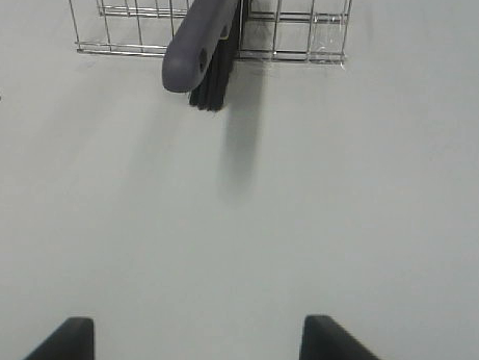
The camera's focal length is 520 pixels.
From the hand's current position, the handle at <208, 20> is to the right.
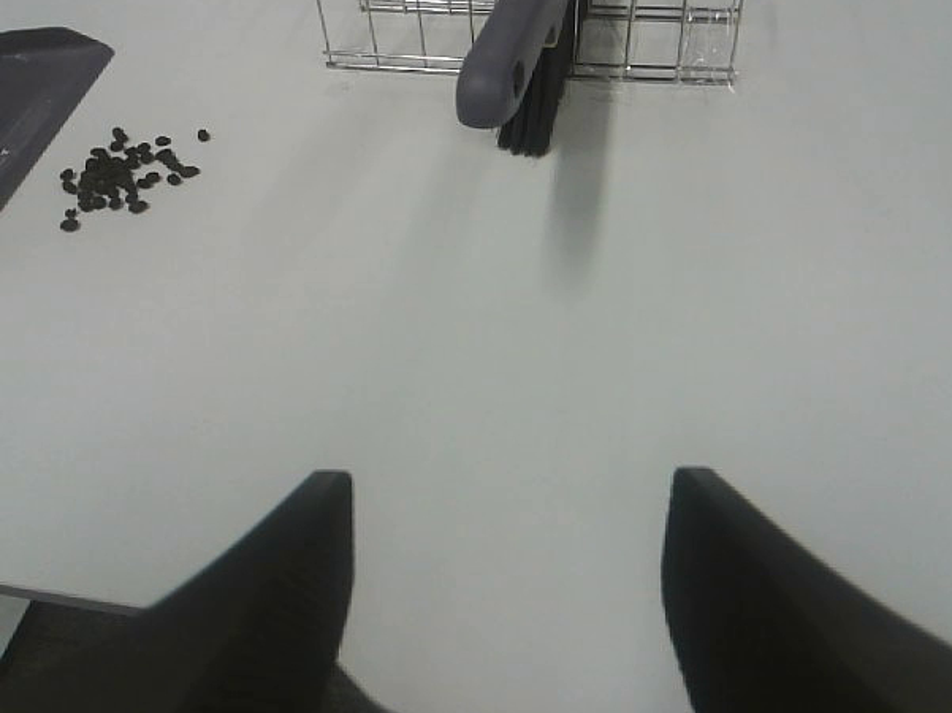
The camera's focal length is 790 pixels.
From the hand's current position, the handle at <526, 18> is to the right.
